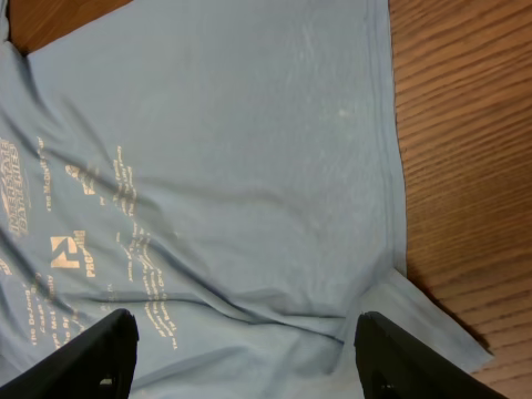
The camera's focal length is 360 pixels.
Compute the distance along the gripper's forward axis from the finger tips to the T-shirt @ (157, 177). Don't use digits. Answer: ten inches
How far sideways must you move the gripper to be aligned with the T-shirt? Don't use digits. Answer: left three inches
